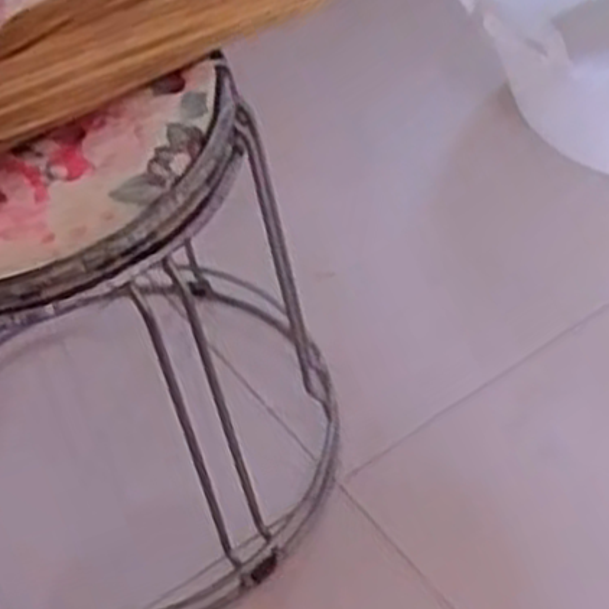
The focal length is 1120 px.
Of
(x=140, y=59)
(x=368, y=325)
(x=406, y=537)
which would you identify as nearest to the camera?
(x=140, y=59)

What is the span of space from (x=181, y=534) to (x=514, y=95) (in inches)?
26.71

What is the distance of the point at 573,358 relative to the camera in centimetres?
95.8

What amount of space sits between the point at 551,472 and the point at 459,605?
5.34 inches

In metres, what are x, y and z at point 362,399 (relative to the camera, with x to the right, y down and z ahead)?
(0.068, 0.110, 1.290)

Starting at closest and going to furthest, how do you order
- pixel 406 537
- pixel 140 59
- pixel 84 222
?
1. pixel 84 222
2. pixel 140 59
3. pixel 406 537

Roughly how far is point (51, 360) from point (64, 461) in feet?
0.634

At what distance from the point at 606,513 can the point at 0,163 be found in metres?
0.510

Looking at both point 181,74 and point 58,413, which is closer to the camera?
point 181,74

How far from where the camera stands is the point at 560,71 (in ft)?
3.628

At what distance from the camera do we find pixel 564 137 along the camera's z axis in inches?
45.39

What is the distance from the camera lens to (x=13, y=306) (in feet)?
2.039

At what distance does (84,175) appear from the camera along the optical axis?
0.667m

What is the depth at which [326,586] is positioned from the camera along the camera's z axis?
0.849 m

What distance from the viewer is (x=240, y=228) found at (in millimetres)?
1045

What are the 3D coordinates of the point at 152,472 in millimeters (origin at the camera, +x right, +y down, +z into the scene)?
(-178, 199, 1328)

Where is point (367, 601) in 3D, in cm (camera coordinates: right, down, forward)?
(4.7, 22.4, 83.6)

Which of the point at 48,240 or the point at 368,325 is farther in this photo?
the point at 368,325

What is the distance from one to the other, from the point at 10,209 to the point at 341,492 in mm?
371

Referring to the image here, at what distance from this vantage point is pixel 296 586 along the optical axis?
0.852 m

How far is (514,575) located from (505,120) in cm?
51.8

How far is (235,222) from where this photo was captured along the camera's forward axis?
1034mm

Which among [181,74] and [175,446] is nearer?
[181,74]
